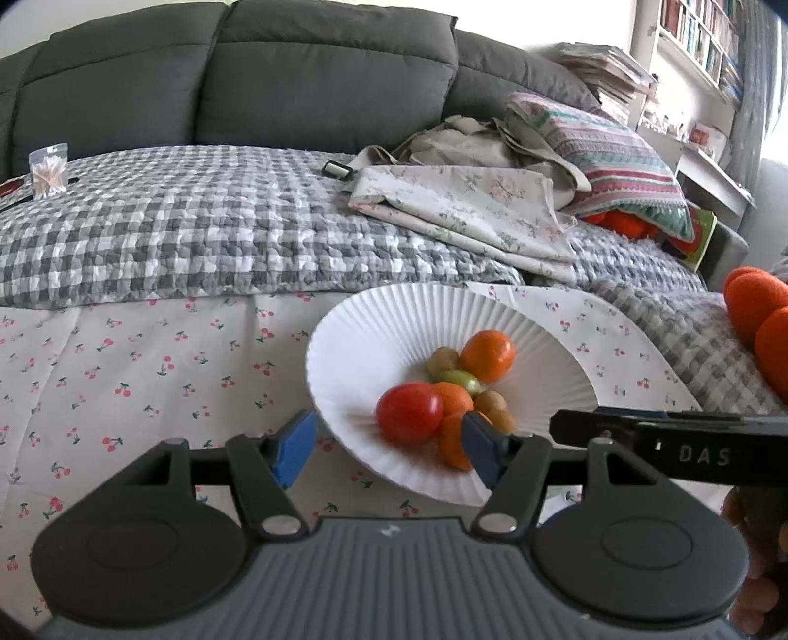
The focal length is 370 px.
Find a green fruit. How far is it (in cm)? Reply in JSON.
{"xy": [455, 376], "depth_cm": 25.4}
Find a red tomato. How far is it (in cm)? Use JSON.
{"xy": [409, 412], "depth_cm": 20.6}
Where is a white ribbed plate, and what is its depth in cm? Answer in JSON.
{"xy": [373, 343], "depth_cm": 27.5}
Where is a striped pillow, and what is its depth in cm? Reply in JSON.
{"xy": [630, 178], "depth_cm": 51.4}
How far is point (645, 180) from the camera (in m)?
0.517
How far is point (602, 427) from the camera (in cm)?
14.3
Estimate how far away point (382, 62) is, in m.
0.672
